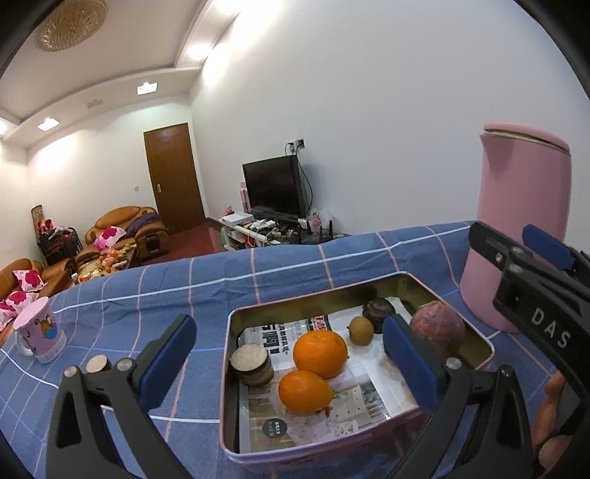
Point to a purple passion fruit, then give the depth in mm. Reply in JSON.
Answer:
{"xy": [437, 328], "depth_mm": 130}

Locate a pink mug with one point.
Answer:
(41, 332)

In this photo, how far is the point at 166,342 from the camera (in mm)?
77

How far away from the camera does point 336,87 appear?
3.491 feet

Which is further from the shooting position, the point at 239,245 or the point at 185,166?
the point at 185,166

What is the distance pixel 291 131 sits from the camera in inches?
60.56

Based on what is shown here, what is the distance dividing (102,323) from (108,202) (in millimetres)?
4132

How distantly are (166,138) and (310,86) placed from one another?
3441 millimetres

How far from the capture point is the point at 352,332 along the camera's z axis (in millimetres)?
202

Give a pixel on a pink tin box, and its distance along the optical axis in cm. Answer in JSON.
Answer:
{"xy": [317, 295], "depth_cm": 22.6}

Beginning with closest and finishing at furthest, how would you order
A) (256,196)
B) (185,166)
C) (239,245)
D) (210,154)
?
(256,196), (239,245), (210,154), (185,166)

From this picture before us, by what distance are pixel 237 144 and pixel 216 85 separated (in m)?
1.073

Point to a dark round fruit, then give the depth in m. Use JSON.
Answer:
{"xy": [378, 311], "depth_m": 0.211}

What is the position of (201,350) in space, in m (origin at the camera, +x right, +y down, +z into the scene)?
(-0.099, 0.111, 0.224)

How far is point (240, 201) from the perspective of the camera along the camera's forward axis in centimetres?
273.1

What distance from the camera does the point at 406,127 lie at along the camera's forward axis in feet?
2.786

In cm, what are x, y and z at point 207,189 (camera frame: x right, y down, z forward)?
(-147.5, -113.9, 383.5)

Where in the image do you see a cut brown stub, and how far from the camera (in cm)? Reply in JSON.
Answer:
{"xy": [253, 365], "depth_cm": 16.7}

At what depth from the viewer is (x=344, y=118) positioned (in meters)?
1.122

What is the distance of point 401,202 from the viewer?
104.0 cm

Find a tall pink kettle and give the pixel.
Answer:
(516,206)

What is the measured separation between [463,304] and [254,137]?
2.203 m

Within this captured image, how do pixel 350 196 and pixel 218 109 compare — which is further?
pixel 218 109
